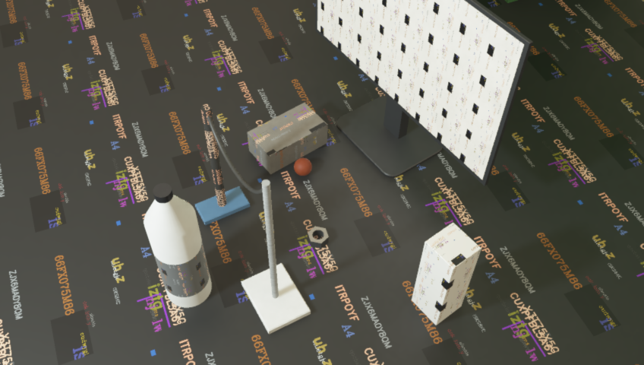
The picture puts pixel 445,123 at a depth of 1.38 m.
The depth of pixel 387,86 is 1.50 m.
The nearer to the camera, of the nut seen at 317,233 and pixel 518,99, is the nut seen at 317,233.
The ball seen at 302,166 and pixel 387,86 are 0.26 m apart.
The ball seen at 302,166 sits 1.50 m from the camera.
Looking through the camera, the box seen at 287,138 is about 1.51 m away.
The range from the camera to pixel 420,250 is 1.41 m.
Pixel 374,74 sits 1.52 m from the camera.
